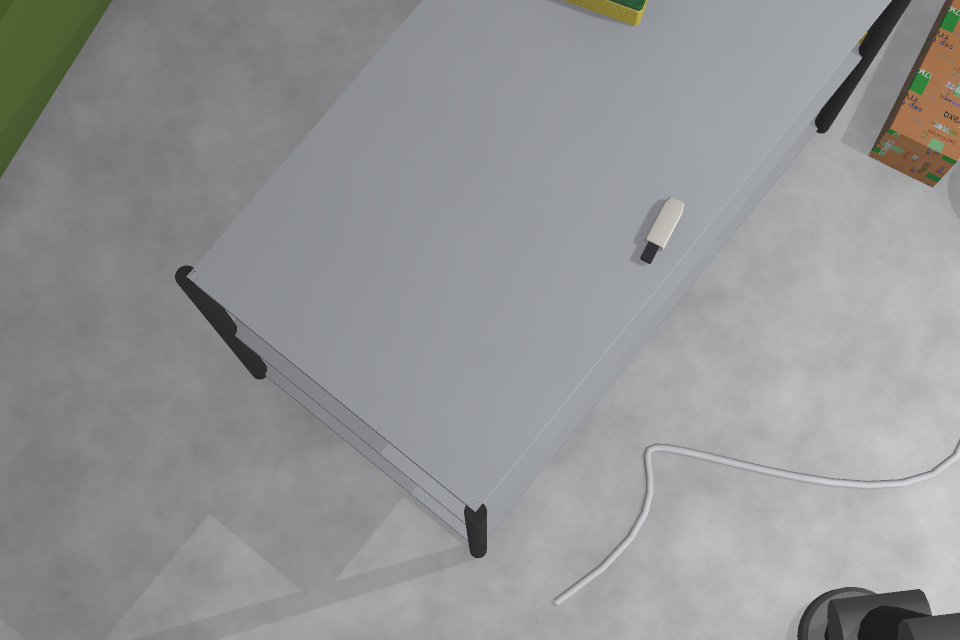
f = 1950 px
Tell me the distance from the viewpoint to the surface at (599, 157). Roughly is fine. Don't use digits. Four feet.
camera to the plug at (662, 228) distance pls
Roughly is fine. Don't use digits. Four feet.
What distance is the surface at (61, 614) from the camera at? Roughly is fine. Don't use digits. Five feet.
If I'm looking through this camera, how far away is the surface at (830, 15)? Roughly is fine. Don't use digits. Four feet.
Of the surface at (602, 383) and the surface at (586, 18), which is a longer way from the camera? The surface at (602, 383).
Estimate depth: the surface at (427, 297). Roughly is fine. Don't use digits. Four feet.
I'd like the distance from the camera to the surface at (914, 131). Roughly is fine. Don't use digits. Five feet.
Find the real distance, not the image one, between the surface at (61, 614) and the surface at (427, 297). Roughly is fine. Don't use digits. Two feet.
